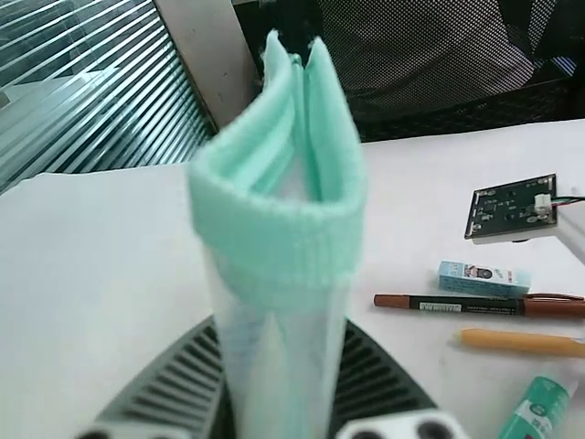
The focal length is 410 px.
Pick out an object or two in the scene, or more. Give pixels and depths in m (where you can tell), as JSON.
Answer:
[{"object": "pale post", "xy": [207, 65], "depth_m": 1.094}, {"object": "black mesh chair", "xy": [430, 55]}]

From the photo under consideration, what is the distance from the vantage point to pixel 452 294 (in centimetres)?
30.9

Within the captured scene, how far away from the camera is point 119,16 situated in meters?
0.877

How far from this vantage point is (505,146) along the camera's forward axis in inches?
17.05

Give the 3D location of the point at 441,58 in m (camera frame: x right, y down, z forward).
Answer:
(0.243, -0.265, 0.679)

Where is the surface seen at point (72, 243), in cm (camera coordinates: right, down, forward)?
(-24.2, 2.5, 45.3)

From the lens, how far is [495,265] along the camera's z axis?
1.054 feet

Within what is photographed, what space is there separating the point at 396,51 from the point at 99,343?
1.962 ft

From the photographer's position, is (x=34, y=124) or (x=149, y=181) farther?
(x=34, y=124)

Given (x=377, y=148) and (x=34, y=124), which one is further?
(x=34, y=124)

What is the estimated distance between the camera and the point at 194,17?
107.0cm

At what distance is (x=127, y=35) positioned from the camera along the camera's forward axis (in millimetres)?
899

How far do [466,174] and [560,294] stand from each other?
16.1 centimetres

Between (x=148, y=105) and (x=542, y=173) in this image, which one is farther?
(x=148, y=105)

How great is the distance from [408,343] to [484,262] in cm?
9.7

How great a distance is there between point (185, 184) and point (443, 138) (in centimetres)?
30.8

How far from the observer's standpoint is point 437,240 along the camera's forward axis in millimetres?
353

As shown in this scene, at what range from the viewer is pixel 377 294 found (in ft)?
1.053
